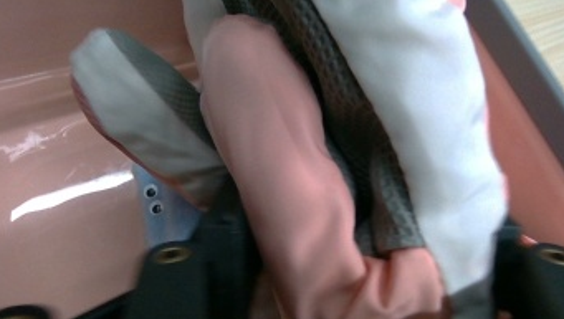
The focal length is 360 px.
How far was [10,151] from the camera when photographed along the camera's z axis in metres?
0.138

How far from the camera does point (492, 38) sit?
0.391 ft

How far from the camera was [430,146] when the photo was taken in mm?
61

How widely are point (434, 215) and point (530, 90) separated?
8.0cm

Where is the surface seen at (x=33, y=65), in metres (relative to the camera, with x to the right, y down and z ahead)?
(-0.091, -0.035, 0.141)

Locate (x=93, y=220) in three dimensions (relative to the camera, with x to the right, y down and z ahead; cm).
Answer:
(-7.0, 2.3, 13.9)

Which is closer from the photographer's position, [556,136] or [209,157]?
[209,157]

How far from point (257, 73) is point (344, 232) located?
0.034 metres

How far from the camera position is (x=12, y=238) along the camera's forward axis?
130 millimetres

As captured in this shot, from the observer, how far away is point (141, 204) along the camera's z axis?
0.477 ft

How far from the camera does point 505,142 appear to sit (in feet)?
0.403

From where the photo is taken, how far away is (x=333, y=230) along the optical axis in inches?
2.59

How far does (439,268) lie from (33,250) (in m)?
0.133

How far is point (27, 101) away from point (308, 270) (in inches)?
5.23

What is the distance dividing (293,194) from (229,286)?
23 mm

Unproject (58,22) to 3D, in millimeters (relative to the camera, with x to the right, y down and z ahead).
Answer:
(-76, -47, 130)

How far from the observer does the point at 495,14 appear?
116mm

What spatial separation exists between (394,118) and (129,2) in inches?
4.64

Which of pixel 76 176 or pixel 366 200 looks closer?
pixel 366 200

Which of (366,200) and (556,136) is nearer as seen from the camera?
(366,200)

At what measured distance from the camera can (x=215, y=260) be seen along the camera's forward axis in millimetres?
72

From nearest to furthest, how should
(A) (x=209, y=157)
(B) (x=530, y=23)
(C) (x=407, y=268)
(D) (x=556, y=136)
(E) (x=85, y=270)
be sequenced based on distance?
(C) (x=407, y=268) < (A) (x=209, y=157) < (D) (x=556, y=136) < (E) (x=85, y=270) < (B) (x=530, y=23)

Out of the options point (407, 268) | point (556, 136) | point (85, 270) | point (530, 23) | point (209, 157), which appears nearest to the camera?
point (407, 268)
